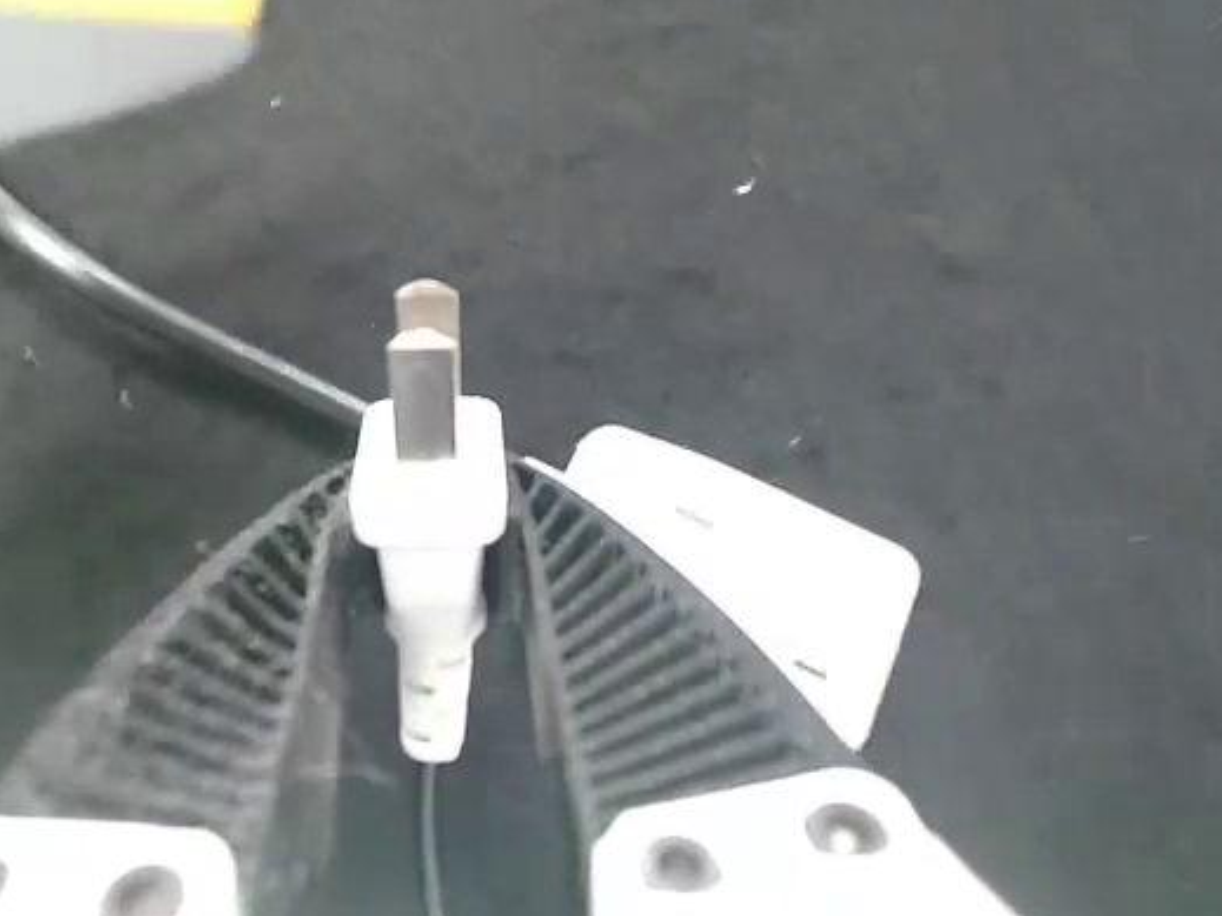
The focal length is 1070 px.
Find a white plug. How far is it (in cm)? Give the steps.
Position in the image: (427, 495)
Endpoints: (348, 507), (501, 536)
Size in pixels = √((501 - 348)² + (536 - 507)²) = 156 px
Physical size ≈ 1.6 cm
Depth = focal length × physical size / size in pixels = 1070 × 1.6 / 156 = 11.0 cm
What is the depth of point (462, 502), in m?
0.111
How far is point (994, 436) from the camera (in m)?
0.176
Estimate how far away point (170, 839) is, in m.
0.074
